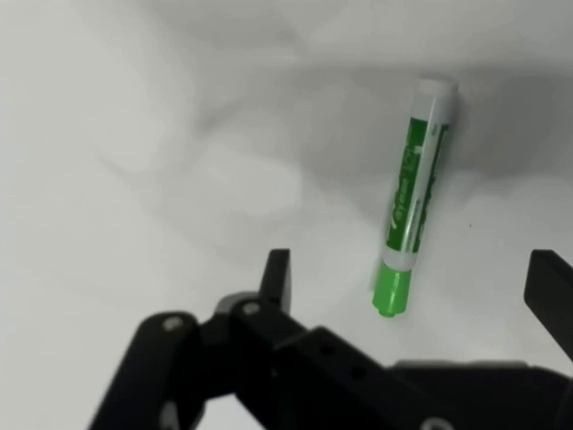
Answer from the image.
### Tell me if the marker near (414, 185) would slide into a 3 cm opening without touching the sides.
yes

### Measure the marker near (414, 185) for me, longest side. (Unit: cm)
around 12.4 cm

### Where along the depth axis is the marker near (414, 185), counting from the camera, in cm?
around 21.4 cm

